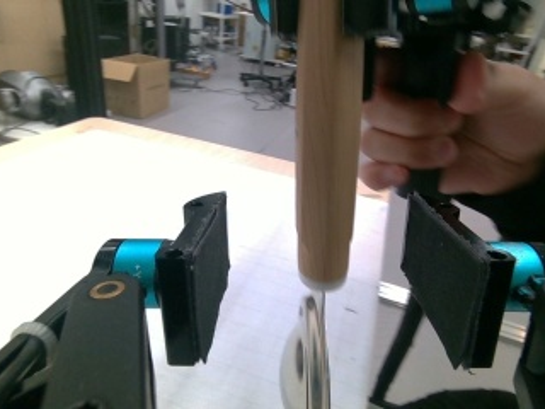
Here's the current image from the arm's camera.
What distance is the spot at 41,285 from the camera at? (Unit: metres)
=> 0.317
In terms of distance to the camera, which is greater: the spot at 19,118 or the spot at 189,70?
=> spot at 189,70
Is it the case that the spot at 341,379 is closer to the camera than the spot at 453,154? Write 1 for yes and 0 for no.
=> 0
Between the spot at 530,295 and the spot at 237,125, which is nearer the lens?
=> spot at 530,295
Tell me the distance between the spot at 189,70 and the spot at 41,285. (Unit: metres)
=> 3.866
